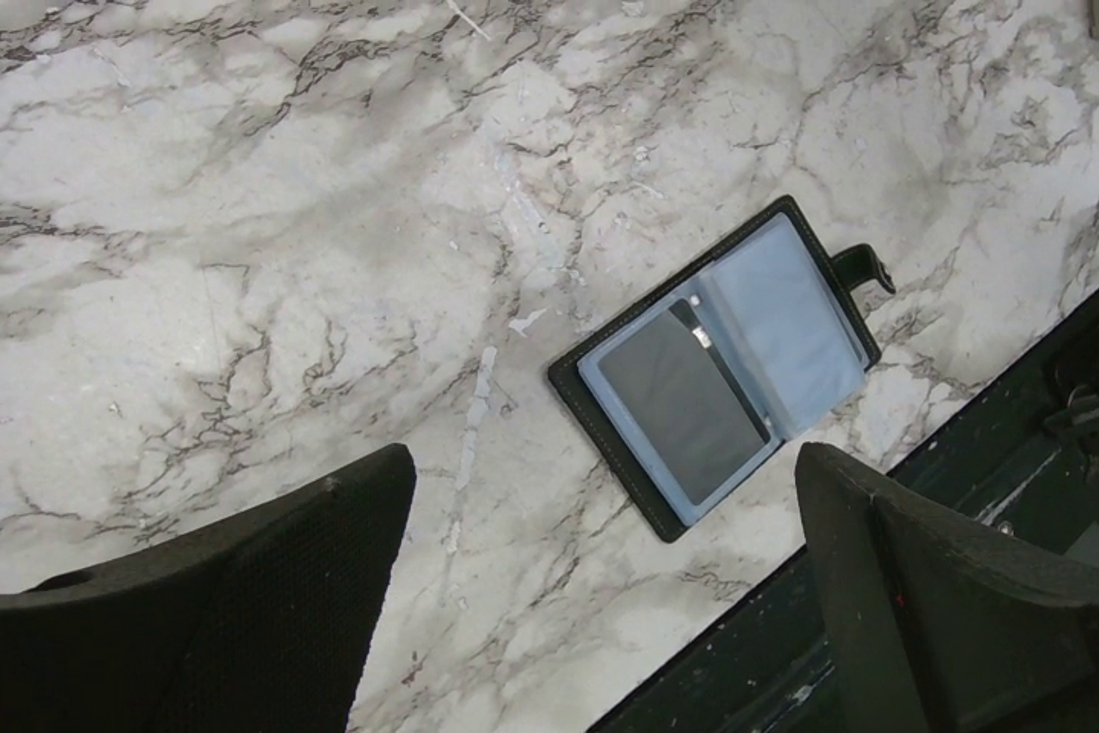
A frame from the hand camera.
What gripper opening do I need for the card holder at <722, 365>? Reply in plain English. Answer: Measured across, the card holder at <722, 365> comes to 101 millimeters.
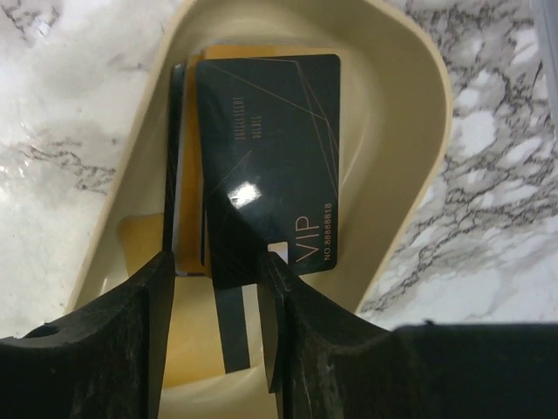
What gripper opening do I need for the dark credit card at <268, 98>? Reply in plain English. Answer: Measured across, the dark credit card at <268, 98> comes to 52 millimeters.
